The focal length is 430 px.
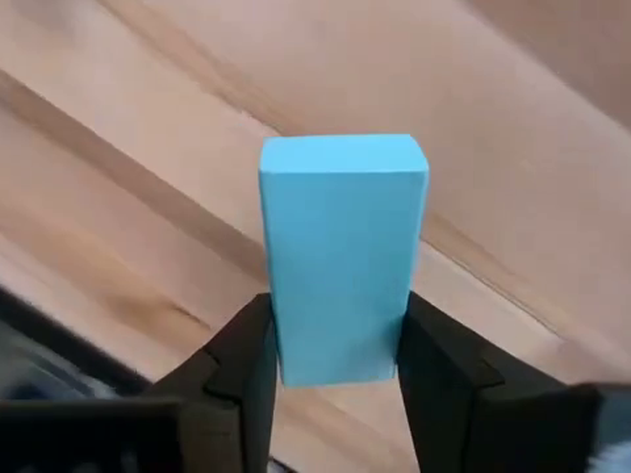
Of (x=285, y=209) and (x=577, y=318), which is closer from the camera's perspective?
(x=285, y=209)

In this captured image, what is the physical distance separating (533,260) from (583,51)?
5.6 centimetres

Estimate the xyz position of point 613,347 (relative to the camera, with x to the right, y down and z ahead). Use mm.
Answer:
(92, 35, 136)

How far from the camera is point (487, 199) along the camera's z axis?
12.1 cm

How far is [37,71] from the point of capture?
0.128 meters

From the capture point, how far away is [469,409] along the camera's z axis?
2.37 inches

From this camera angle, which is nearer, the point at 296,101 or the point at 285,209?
the point at 285,209

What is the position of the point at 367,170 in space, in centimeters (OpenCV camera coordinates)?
(0.9, -1.1, 7.3)

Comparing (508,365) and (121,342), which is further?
(121,342)

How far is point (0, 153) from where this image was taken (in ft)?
0.480

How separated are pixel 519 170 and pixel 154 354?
0.158 m

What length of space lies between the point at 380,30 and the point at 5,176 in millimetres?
142

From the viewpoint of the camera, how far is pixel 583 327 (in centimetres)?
13.5

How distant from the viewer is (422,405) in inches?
3.08

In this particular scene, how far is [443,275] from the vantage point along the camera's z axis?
0.444ft

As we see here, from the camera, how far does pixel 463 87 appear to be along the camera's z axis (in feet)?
0.354
